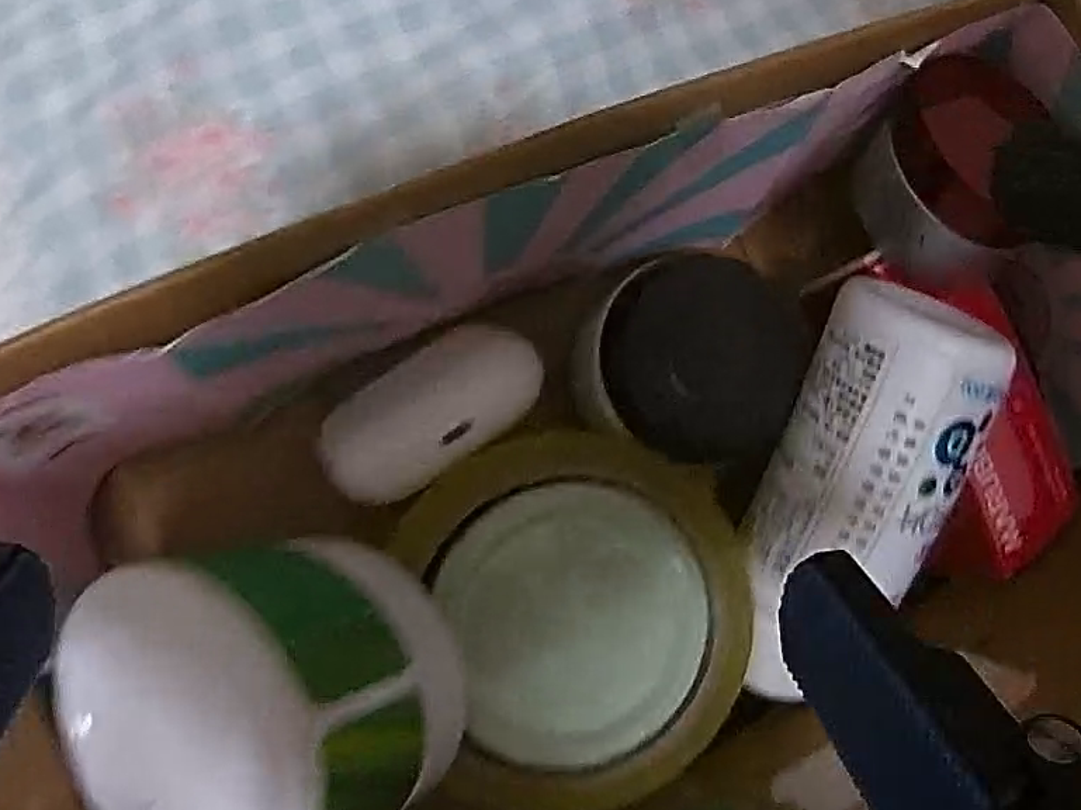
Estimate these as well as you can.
To bring the red carton near x=1005, y=483 to the dark-lidded jar near x=696, y=349, is the motion to the right or to the left in the image?
Answer: Left
Seen from the wrist camera, is moving the pink patterned liner toward the red carton near x=1005, y=483 a move to the right or to the left?
Answer: Right
Getting the tape roll to the white bottle means moving it which way on screen, right or left?
Answer: Right
If the gripper fingers can only open to 2 in, is the white earbud case near x=436, y=412 narrow enough to fit between them? Write 1 for yes and 0 for no.
Answer: 1
